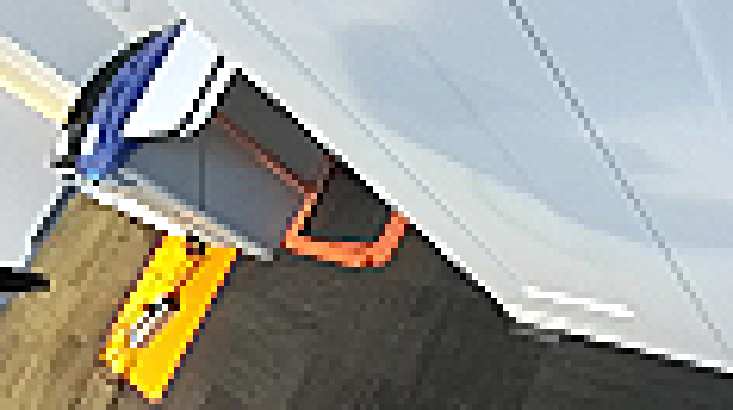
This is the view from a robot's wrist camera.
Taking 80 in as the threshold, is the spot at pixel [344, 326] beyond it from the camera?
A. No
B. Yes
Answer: A
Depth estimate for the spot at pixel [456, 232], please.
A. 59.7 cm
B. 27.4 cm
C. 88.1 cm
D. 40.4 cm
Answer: C
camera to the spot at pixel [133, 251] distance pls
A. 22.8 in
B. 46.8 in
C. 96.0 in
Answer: C
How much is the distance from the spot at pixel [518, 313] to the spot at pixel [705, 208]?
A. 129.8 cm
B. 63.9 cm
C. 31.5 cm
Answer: B
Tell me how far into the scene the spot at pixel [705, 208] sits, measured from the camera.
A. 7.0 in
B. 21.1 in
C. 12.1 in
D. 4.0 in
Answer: B
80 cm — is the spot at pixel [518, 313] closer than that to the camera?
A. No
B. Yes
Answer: A
